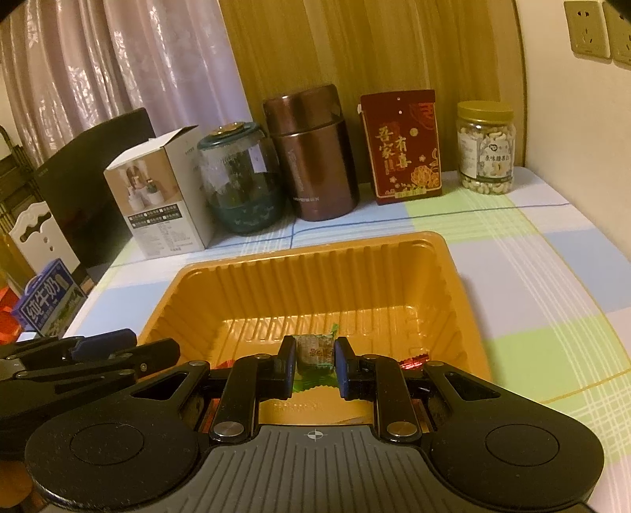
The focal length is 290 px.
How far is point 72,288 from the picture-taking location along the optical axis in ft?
2.225

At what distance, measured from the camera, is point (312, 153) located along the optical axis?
0.384 m

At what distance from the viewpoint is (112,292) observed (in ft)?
1.378

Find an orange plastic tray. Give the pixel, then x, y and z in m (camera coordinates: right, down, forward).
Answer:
[316,257], at (0.001, -0.014, 0.269)

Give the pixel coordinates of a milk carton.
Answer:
(47,304)

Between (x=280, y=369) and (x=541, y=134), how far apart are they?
1.896ft

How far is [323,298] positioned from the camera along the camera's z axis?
0.287m

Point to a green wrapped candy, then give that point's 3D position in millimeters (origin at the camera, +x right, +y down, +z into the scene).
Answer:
[314, 351], at (0, 34, 125)

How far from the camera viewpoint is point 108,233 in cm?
66.6

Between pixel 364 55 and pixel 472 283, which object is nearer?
pixel 472 283

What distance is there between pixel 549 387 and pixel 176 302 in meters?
0.352

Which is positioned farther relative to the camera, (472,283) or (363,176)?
(363,176)

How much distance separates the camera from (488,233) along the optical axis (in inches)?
13.01

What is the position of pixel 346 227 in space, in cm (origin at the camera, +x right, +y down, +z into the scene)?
(4.3, -6.3, 41.1)

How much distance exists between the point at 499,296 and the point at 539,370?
9.2cm

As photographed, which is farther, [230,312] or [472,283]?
[230,312]

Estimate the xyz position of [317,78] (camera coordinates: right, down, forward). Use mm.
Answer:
(3, -308, 396)

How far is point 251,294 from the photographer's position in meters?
0.299

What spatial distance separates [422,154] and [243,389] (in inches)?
15.98

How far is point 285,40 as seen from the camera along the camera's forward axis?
0.354 m
